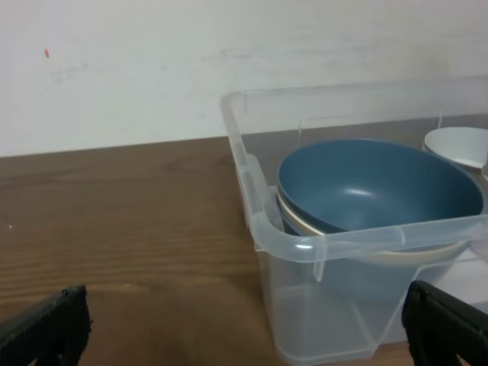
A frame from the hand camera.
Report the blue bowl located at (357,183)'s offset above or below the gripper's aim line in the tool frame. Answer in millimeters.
down by 83
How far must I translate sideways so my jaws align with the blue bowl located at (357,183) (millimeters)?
right by 126
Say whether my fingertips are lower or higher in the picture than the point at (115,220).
lower
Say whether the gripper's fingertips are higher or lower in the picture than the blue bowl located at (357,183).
lower
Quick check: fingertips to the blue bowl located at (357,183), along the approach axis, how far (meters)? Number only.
0.247
